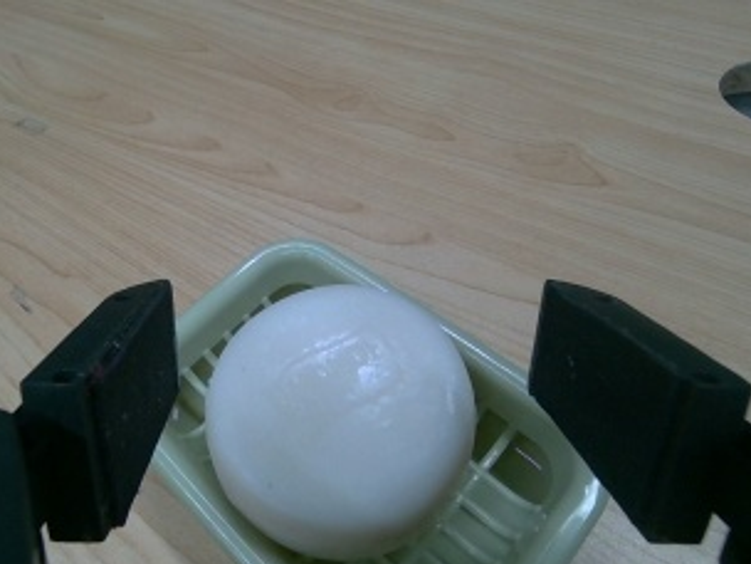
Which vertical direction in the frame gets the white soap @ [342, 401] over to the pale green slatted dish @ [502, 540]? down
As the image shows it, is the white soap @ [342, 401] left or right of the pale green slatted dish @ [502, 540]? left
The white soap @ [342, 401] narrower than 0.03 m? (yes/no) no
